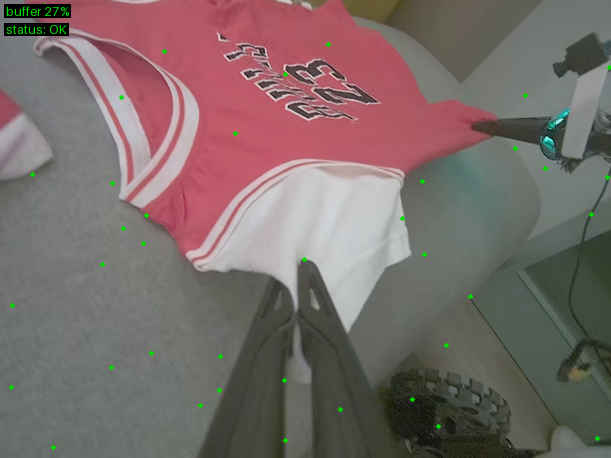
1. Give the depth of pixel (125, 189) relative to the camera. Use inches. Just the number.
7.6
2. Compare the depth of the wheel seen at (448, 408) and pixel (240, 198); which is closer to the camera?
pixel (240, 198)
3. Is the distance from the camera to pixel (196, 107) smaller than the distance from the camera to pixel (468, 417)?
Yes.
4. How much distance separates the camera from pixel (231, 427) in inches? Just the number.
2.1
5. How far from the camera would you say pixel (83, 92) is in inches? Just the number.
8.5
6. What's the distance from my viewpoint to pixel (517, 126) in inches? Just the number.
14.8
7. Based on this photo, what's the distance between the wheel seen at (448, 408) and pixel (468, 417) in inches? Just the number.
1.1
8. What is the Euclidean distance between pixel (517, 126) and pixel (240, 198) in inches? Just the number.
14.4
